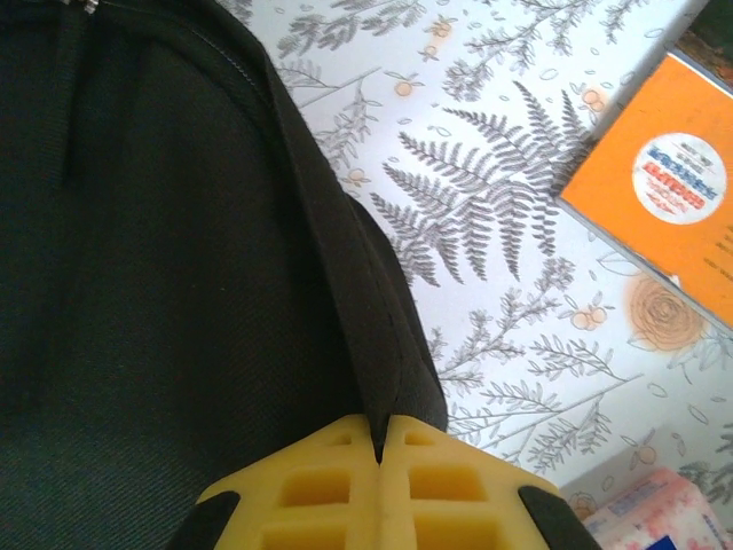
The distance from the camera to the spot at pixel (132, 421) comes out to 126 mm.
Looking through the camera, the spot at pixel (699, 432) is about 233 mm away.
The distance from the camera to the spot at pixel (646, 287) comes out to 240 mm.
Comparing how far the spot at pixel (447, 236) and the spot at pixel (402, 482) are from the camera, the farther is the spot at pixel (447, 236).
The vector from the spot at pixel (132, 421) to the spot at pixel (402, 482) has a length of 94 mm.
